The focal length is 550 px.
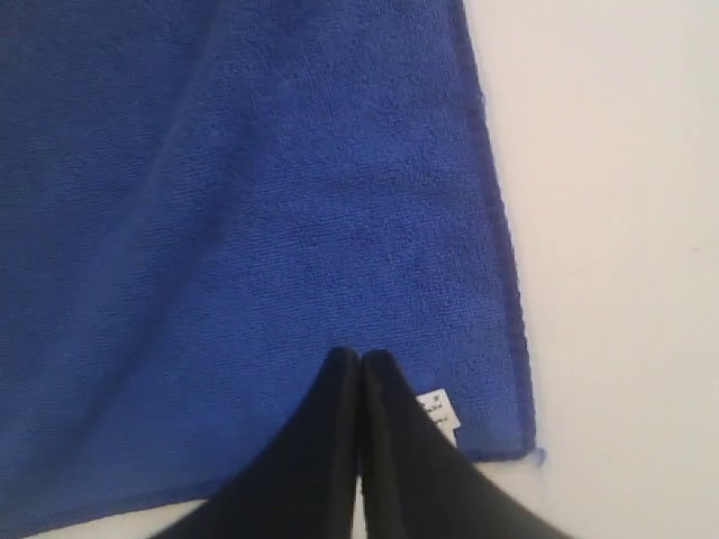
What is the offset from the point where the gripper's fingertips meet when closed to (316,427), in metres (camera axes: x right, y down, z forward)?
(-0.006, -0.005, -0.036)

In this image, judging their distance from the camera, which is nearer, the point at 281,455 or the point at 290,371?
the point at 281,455

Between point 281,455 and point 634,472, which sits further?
point 634,472

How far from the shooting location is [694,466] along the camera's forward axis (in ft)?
0.581

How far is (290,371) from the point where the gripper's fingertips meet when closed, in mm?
70

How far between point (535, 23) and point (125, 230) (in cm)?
14.8

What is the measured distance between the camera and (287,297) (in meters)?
0.184

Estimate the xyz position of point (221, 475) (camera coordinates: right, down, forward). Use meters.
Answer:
(-0.047, 0.078, 0.191)

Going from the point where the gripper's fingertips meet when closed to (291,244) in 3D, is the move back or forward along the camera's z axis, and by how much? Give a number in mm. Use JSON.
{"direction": "forward", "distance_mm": 62}

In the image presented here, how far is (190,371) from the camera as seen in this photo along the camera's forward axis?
18.9cm

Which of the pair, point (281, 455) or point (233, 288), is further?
point (233, 288)

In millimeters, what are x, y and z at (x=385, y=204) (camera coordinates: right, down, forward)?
(9, -14, 179)

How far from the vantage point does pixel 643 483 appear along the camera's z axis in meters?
0.179

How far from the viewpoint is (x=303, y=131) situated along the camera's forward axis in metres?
0.180

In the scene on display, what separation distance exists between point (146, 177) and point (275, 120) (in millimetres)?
47

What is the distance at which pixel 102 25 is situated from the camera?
18.2 cm

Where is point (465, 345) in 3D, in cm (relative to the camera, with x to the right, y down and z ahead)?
(3.5, 3.2, 18.0)

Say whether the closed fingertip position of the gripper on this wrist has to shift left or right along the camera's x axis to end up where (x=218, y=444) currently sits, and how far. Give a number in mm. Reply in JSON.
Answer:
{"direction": "left", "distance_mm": 47}

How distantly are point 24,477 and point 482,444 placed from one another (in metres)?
0.161

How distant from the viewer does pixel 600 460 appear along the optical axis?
0.180 metres

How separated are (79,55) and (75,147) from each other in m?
0.030

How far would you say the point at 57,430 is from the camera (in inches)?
7.61

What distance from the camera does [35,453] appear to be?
0.195m

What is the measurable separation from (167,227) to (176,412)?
2.51 inches

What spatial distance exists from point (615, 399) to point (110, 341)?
0.167 meters
